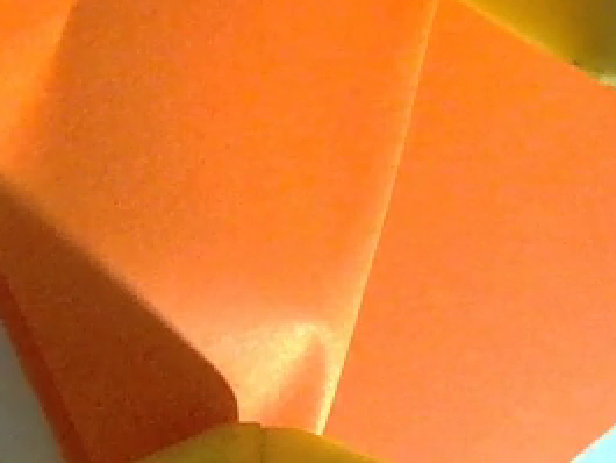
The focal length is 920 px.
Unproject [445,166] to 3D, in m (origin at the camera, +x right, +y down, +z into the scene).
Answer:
(0.016, -0.008, 0.108)

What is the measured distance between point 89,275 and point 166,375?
0.01m

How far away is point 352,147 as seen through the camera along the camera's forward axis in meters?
0.10

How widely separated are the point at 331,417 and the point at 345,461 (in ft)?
0.06

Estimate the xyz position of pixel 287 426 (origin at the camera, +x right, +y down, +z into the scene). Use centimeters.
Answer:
(-0.2, 1.9, 9.2)

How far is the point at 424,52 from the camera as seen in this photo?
10.5 centimetres

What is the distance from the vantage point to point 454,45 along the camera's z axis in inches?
4.21

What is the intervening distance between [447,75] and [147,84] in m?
0.04

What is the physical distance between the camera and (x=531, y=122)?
0.374ft

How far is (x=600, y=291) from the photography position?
0.12 meters

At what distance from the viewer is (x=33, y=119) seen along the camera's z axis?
8.2 centimetres

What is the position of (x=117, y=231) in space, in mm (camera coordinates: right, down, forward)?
(-18, 0, 88)

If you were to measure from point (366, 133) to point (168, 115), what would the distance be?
0.02 m

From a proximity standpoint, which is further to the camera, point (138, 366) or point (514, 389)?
point (514, 389)

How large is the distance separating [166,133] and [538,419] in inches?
2.40

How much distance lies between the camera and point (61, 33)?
0.272 feet

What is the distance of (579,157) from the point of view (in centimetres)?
11.9

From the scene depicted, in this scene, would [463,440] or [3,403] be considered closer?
[3,403]

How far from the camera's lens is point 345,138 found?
0.326 ft
